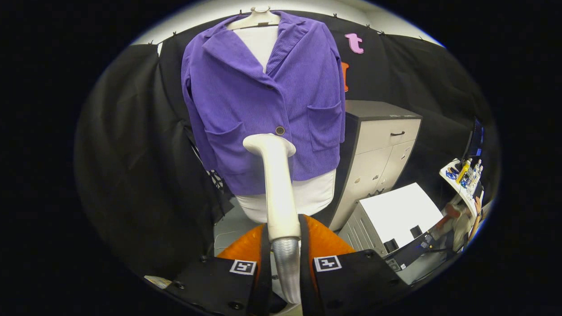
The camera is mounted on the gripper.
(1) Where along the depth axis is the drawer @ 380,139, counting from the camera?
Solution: 51.1 cm
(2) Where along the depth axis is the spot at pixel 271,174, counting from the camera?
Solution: 15.2 cm
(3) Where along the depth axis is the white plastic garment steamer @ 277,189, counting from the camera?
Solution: 13.6 cm
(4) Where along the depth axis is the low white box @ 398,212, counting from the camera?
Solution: 59.9 cm
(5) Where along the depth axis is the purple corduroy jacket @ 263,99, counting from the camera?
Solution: 32.3 cm
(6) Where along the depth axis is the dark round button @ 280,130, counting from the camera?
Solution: 36.8 cm
